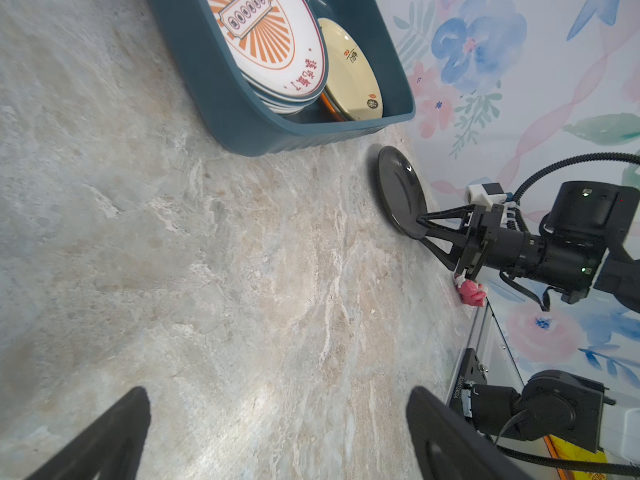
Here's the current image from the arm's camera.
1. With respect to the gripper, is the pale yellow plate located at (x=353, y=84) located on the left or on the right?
right
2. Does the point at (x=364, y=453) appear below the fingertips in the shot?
yes
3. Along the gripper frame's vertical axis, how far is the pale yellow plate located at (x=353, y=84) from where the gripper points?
10.8 centimetres up
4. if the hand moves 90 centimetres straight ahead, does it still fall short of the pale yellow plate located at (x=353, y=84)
no
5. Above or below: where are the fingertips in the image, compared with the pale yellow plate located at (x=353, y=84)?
below
